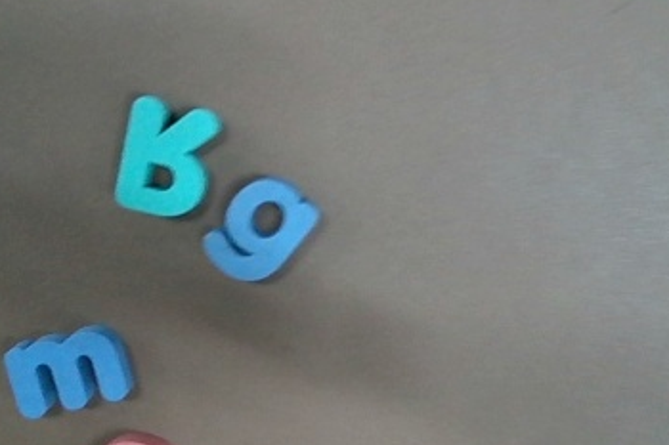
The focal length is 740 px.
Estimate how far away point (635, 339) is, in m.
0.230
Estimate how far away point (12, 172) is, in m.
0.232
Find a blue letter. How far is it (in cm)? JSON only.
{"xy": [241, 251], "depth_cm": 22.7}
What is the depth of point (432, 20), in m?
0.219
